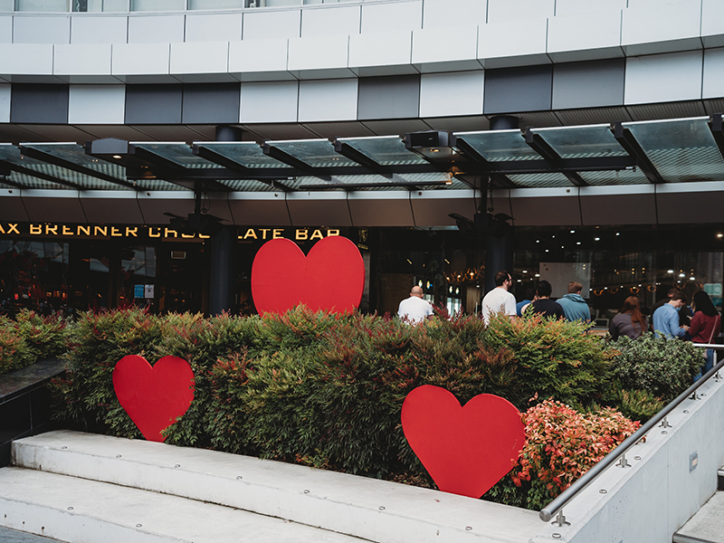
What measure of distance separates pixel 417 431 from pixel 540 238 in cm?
999

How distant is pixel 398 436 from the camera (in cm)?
562

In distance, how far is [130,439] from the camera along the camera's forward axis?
722 centimetres

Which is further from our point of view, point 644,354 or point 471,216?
point 471,216

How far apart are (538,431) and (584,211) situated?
9.89 meters

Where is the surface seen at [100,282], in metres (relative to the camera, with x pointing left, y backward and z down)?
(7.49, -17.89, 0.33)

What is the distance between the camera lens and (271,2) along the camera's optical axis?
44.9 ft

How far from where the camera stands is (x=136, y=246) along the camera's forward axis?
17.6 meters

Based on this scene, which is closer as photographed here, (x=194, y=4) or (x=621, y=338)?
(x=621, y=338)

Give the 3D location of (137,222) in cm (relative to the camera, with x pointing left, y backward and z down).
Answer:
(606, -1681, -133)

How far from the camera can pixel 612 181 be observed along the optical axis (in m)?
13.0

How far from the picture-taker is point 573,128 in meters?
9.04

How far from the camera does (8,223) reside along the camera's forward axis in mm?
17647

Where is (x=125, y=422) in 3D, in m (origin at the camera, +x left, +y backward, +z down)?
(2.79, -7.36, 1.78)

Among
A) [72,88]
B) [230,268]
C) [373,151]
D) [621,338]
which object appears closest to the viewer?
[621,338]

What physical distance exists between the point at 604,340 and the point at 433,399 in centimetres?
218

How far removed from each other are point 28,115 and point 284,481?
12.0 metres

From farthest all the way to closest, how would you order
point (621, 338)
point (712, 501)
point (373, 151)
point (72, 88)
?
1. point (72, 88)
2. point (373, 151)
3. point (621, 338)
4. point (712, 501)

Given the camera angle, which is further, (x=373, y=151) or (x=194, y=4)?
(x=194, y=4)

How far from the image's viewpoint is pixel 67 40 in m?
14.1

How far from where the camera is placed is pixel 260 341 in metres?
6.88

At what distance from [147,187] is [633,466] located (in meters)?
13.9

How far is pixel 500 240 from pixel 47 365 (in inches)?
381
